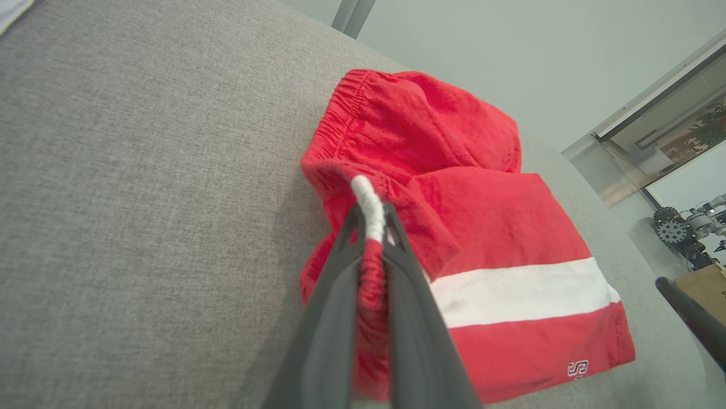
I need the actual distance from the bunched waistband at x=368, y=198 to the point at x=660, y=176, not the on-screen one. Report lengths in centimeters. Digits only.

473.2

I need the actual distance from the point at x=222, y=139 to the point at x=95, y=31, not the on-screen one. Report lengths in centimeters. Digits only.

9.7

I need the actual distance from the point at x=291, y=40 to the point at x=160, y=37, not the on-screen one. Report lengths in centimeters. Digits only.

11.0

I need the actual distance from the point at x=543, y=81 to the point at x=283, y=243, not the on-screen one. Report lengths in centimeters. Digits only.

98.1

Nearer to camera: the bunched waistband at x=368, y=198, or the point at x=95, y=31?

bunched waistband at x=368, y=198

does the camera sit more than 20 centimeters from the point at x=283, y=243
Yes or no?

No.

